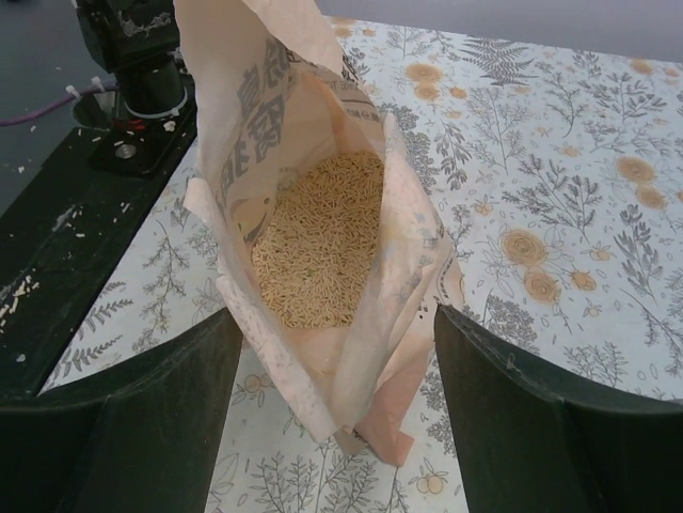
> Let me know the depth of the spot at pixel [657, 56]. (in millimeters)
Around 602 mm.
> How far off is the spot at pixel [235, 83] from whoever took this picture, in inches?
Roughly 6.3 in.
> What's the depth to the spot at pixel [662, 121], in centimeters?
It's 48.9 cm away.
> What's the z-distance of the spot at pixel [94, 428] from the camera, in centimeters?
6.2 cm or so.
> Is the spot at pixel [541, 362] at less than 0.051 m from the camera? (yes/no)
No
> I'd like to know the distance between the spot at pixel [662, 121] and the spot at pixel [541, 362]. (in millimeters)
Looks like 551 mm.
